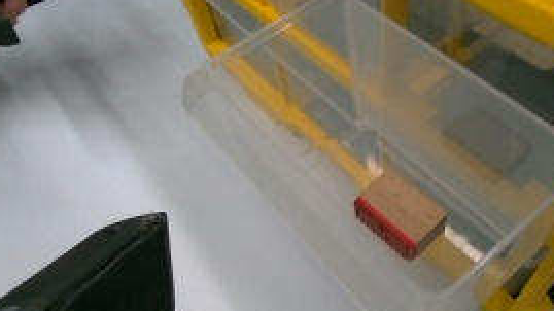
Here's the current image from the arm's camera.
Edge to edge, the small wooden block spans 2.6 centimeters.
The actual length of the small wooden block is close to 3.7 centimeters.
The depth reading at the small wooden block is 19.5 centimeters.
